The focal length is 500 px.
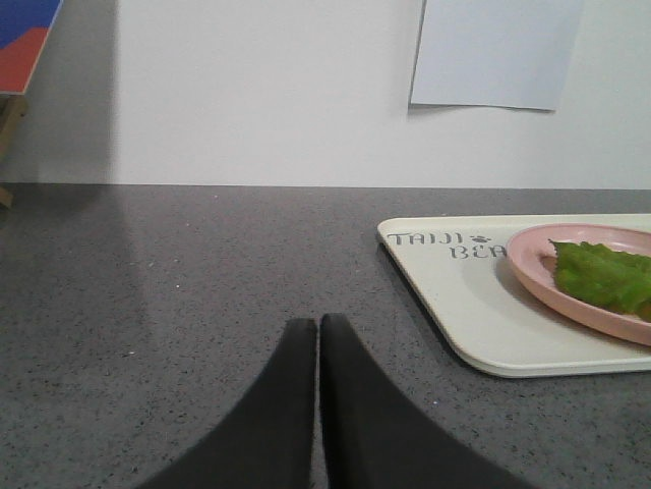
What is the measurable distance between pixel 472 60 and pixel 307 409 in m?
0.672

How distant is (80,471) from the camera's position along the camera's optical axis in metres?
0.232

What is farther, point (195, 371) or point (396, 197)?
point (396, 197)

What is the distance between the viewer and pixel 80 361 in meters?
0.310

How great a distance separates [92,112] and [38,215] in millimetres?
179

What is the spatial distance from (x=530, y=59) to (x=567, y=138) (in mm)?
130

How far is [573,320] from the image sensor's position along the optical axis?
37.6 cm

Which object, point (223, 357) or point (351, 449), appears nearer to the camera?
point (351, 449)

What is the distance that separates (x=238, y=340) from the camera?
340mm

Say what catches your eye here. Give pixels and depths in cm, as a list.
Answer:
- tray (478, 317): 37.9 cm

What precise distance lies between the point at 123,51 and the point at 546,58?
0.555 meters

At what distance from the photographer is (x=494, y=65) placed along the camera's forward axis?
67.4cm

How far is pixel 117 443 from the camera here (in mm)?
250

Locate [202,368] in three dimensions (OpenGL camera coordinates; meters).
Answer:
(-0.069, -0.091, -0.310)

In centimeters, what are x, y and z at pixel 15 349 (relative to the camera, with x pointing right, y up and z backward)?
(-18.9, -8.2, -31.9)

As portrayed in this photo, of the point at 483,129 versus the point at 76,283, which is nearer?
the point at 76,283

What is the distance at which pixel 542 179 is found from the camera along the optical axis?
744 millimetres

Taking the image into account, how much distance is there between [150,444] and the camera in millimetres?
250
